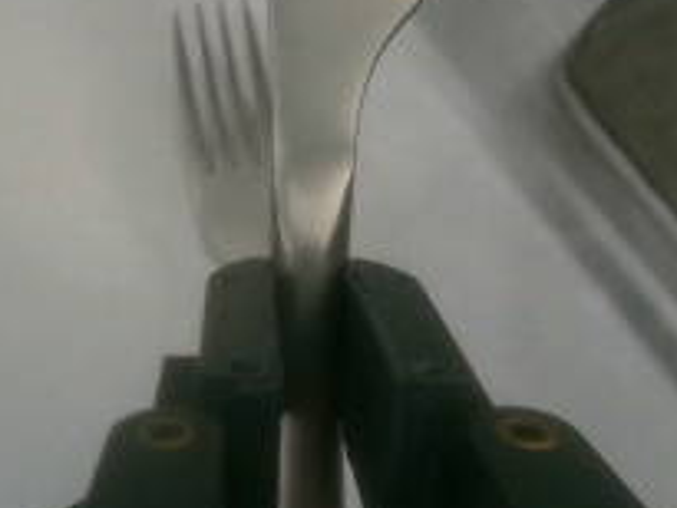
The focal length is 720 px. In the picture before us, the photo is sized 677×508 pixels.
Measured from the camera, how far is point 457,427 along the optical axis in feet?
0.24

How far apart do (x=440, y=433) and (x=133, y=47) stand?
5.85 inches

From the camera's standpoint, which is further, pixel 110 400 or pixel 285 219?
pixel 110 400

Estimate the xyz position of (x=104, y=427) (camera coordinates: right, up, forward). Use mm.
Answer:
(-58, -43, 170)

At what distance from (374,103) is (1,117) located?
0.10 meters

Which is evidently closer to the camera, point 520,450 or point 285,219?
point 520,450

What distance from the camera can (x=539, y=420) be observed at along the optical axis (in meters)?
0.07

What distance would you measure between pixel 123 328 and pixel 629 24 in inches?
5.17

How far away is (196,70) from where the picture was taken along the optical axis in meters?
0.19

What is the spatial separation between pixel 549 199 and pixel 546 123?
0.064ft

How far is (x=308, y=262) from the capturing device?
0.300ft

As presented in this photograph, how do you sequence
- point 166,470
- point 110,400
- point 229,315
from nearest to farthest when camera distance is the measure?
point 166,470 → point 229,315 → point 110,400

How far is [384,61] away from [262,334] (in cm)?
12.6

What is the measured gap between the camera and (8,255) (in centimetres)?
17.5

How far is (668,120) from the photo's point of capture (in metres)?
0.16

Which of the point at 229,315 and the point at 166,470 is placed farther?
the point at 229,315

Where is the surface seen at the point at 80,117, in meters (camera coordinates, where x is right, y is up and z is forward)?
(-0.068, 0.036, 0.182)

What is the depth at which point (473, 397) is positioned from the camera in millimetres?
75

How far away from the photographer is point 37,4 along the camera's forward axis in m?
0.19

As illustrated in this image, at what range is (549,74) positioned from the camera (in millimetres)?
192

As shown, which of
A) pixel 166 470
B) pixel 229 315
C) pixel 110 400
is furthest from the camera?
pixel 110 400

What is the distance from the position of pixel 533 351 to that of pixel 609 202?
42 mm

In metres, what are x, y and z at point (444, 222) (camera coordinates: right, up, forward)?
(0.026, 0.008, 0.184)
